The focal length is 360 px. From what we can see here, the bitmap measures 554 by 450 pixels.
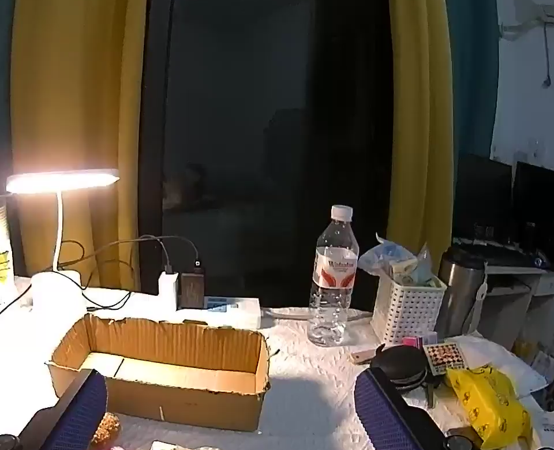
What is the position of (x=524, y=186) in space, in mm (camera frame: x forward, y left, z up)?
(1530, -1299, 245)

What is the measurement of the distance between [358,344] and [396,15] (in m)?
0.990

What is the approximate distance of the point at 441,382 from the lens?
0.456 m

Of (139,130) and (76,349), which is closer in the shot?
(76,349)

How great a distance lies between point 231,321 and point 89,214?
39.9cm

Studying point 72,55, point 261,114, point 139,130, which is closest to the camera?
point 72,55

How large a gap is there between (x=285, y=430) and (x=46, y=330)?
0.411 metres

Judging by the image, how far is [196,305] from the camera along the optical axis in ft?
1.901

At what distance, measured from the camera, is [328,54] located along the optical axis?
3.344 feet

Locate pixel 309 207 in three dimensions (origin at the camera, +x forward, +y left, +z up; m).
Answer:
(1.102, -0.101, 0.053)

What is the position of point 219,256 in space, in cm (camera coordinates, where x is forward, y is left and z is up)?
(104.7, 17.0, -9.3)

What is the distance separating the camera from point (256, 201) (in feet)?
3.426

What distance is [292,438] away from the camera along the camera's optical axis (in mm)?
352

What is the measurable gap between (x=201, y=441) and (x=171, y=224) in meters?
0.728

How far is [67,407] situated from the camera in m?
0.074

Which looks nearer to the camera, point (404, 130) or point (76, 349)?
point (76, 349)

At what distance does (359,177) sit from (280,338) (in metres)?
0.708

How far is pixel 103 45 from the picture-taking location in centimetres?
63.9

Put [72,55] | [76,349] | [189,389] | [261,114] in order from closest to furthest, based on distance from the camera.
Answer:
1. [189,389]
2. [76,349]
3. [72,55]
4. [261,114]

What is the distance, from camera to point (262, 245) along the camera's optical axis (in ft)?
3.551

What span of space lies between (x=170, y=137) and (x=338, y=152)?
1.658 ft

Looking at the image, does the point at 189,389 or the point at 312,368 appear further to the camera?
the point at 312,368

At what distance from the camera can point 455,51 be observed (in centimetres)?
128.7
